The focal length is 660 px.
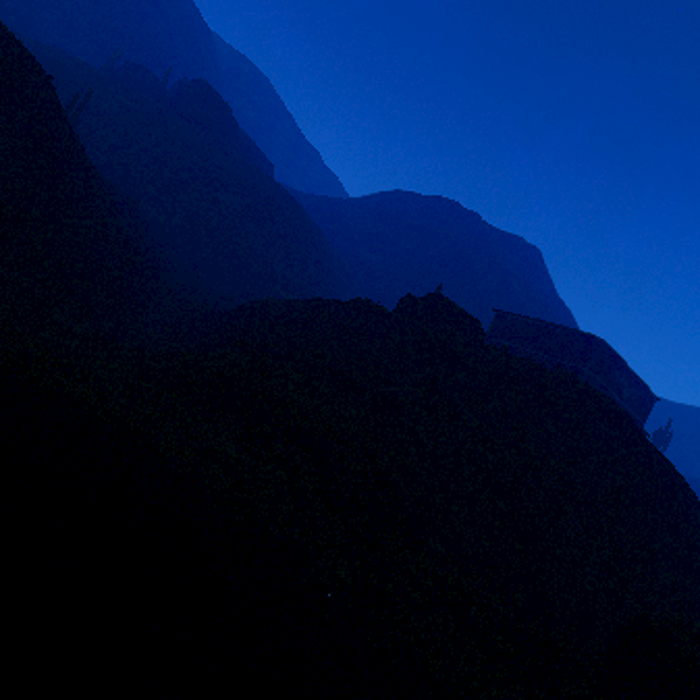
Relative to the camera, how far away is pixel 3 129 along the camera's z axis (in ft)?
78.3

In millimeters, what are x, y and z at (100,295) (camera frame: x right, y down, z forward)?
(-10664, -2345, 27320)

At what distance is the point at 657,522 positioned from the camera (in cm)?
2511

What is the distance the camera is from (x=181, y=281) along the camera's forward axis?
4288 centimetres

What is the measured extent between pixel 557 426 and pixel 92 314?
18.7 m

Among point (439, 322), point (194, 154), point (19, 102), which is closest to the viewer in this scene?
point (19, 102)

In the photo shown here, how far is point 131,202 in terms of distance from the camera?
145 feet

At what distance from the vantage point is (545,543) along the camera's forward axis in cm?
2224

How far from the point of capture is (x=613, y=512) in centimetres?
2448

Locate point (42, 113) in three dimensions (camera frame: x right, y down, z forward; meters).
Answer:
(-13.37, -10.28, 26.75)

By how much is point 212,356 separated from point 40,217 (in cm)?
1006

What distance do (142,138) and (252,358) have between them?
41.2m

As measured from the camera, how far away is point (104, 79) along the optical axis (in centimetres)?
5931

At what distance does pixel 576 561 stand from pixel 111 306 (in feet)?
66.6

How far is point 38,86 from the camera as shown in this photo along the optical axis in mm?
26813

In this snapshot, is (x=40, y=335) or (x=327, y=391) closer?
(x=40, y=335)

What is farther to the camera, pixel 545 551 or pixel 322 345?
pixel 322 345

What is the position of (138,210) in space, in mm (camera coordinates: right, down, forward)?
(-14897, -9792, 44477)

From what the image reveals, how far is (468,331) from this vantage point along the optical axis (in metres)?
33.3

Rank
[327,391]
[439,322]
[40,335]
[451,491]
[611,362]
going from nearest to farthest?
[40,335] < [451,491] < [327,391] < [439,322] < [611,362]

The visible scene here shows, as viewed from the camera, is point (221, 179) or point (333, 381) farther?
point (221, 179)

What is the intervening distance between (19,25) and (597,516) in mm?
78325

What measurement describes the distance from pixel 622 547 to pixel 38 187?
2508cm
